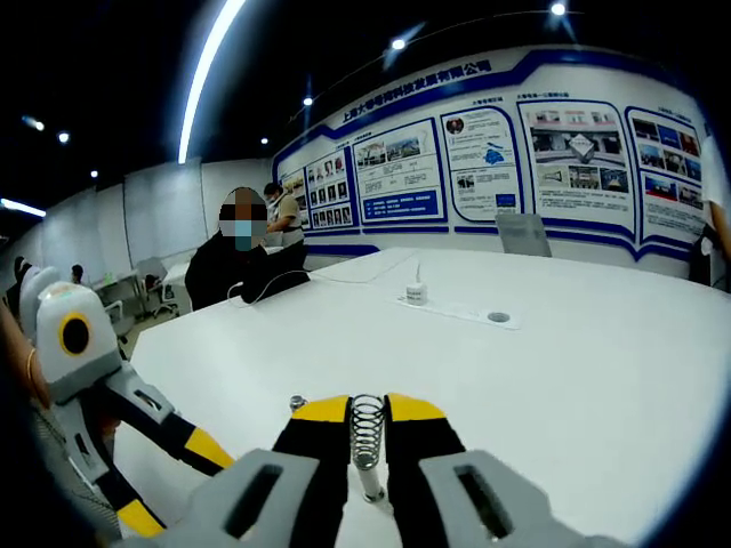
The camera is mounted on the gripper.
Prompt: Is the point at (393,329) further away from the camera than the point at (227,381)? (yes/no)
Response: yes

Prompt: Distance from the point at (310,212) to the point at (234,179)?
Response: roughly 6.3 ft

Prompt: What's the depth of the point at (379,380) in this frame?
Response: About 0.9 ft.

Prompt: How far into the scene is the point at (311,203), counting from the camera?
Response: 12.2 ft or so.

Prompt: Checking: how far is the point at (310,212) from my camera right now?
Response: Approximately 12.6 ft.

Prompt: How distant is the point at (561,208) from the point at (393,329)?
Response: 6.3 ft or so.

